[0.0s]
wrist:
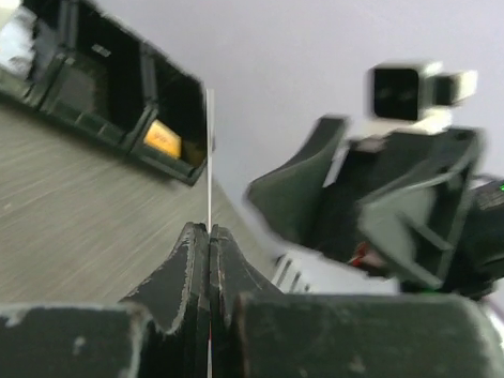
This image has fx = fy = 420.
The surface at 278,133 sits 70.3 centimeters from the camera.
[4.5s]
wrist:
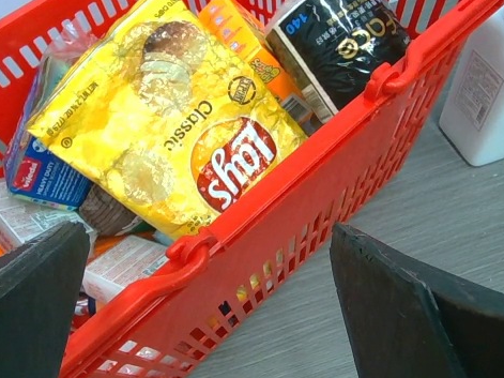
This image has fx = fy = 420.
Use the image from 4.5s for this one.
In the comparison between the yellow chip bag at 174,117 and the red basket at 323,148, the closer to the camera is the red basket.
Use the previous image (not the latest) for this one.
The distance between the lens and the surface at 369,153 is 30.0 centimeters.
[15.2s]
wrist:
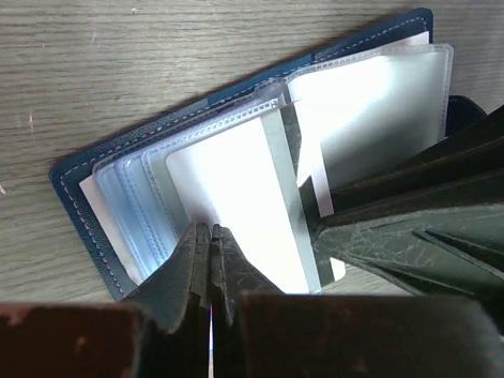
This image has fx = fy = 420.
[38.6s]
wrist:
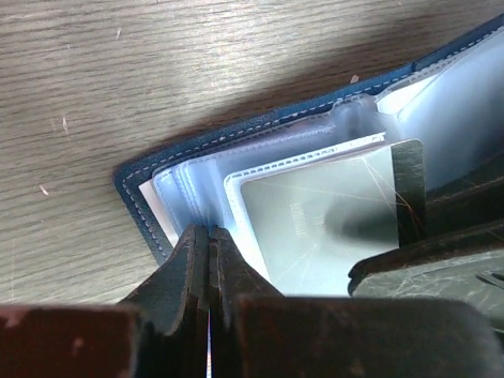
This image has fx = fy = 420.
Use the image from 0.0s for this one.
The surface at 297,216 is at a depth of 28.0 centimeters.
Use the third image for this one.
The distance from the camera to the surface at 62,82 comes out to 11.8 centimeters.
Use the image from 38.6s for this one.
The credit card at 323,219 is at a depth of 13.7 centimeters.
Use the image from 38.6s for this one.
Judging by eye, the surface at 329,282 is 15.3 centimeters from the camera.
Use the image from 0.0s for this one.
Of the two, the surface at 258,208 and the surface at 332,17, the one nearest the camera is the surface at 258,208.
